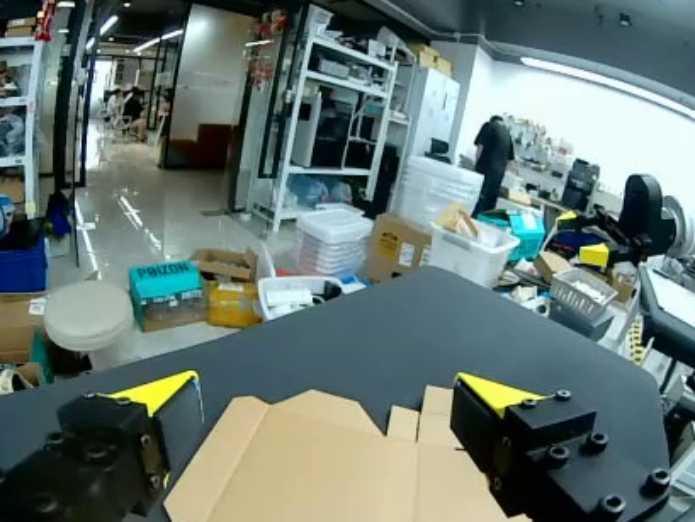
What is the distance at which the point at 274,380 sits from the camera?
423 mm

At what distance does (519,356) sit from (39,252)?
7.037 feet

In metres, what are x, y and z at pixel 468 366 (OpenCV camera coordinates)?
(0.191, 0.166, 0.528)

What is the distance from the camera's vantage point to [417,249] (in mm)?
1989

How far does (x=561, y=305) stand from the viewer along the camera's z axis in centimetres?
120.3

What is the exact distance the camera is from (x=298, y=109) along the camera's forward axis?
276.4 cm

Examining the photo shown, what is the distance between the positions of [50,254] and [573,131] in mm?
5806

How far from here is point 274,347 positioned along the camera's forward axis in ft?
1.587

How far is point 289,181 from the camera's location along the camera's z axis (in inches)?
127.77

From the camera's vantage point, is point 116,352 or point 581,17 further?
point 581,17

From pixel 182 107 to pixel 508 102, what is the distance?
4.720 m

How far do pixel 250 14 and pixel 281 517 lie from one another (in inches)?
205.36

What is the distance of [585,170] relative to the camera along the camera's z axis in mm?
3666

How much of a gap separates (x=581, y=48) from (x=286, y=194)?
4.127 metres

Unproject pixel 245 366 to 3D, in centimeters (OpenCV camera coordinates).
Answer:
(-12.9, 13.6, 43.2)

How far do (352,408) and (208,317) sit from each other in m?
1.496

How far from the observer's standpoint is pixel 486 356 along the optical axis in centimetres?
56.6

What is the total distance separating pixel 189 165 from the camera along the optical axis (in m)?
4.692

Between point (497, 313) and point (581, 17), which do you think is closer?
point (497, 313)

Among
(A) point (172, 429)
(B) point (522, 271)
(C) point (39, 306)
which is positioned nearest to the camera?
(A) point (172, 429)

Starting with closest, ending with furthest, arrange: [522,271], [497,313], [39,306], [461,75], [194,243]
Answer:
[497,313]
[39,306]
[522,271]
[194,243]
[461,75]

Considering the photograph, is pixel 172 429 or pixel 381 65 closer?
pixel 172 429

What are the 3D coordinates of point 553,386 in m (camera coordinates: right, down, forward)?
(0.345, 0.211, 0.504)
